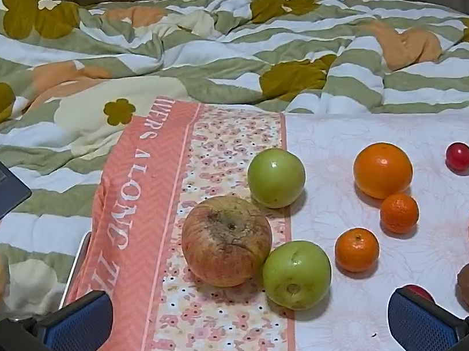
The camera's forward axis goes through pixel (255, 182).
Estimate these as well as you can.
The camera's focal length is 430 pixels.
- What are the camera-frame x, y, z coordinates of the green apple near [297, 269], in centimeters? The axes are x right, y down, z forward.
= 3.3, 5.3, 30.9
